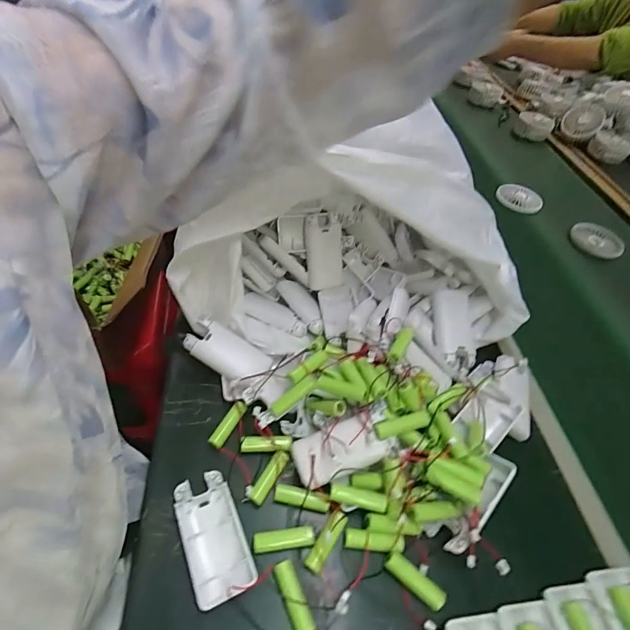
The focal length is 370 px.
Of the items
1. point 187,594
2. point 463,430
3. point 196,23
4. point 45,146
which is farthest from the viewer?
point 463,430

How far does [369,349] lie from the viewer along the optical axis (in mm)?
388

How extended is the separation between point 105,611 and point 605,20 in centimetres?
199.0

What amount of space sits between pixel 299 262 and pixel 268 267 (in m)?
0.042

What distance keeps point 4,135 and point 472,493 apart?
15.31 inches

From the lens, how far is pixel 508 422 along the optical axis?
39.1 cm

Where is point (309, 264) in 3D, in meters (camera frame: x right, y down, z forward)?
(-0.007, -0.064, 0.481)

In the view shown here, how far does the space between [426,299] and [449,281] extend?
4.1 centimetres

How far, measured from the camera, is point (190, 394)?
1.294ft

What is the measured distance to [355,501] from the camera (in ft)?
1.077

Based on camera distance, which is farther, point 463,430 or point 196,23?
point 463,430

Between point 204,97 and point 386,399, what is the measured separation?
289 millimetres

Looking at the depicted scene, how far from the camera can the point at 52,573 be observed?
0.167 m

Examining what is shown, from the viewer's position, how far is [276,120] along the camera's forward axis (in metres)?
0.233

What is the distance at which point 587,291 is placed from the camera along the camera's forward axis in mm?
706

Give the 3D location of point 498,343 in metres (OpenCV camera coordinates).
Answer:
(0.224, 0.036, 0.471)

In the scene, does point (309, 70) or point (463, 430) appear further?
point (463, 430)

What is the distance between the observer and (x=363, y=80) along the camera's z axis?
236 millimetres

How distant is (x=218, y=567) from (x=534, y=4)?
0.444m

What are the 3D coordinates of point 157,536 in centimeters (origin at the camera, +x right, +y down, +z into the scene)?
(-13.3, 18.8, 30.8)

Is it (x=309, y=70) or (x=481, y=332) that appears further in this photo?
(x=481, y=332)

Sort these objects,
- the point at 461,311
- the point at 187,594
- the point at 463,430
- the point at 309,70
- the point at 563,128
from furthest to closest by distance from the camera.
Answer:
the point at 563,128
the point at 461,311
the point at 463,430
the point at 187,594
the point at 309,70

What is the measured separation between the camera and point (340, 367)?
0.386 meters
